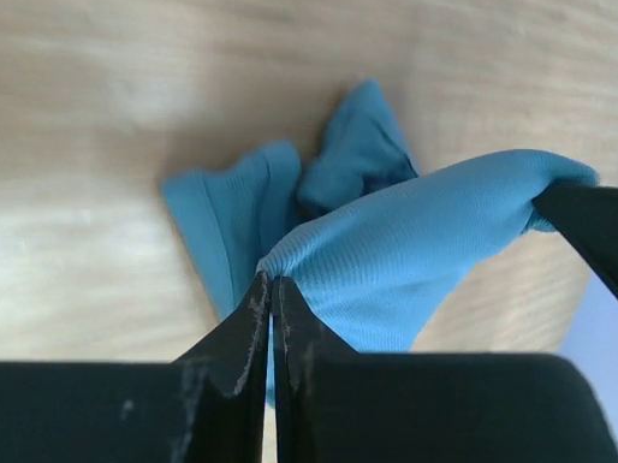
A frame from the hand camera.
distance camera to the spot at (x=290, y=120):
9.1in
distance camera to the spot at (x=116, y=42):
6.6in
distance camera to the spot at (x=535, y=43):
13.1in
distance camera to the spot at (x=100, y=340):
8.4in
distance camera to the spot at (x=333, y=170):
8.9in
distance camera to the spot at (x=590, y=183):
8.6in
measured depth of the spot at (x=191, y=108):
7.7in
